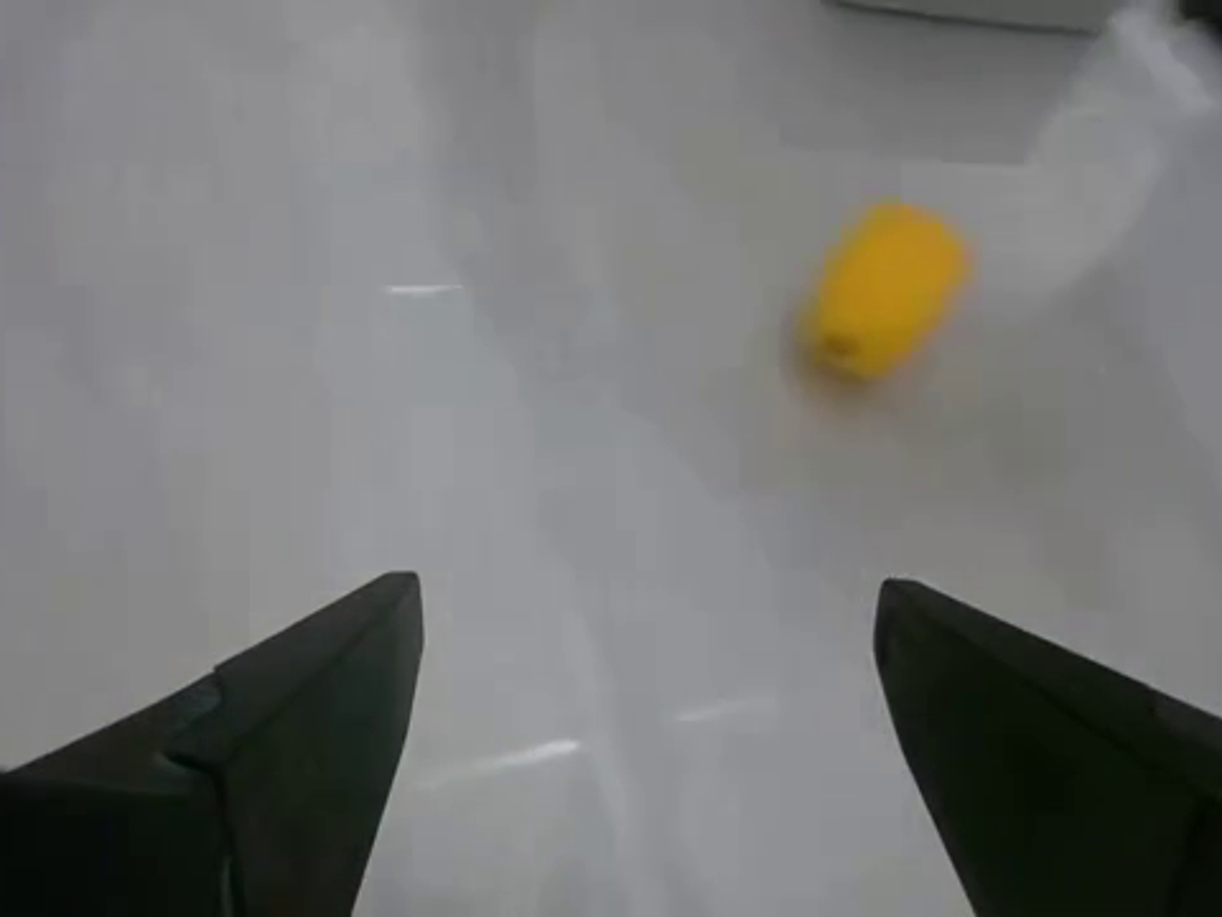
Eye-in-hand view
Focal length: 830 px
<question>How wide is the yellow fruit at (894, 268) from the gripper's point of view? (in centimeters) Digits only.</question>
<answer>3.9</answer>
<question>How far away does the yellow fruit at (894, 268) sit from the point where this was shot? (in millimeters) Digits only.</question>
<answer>263</answer>
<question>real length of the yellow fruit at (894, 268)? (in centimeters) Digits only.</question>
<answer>6.3</answer>
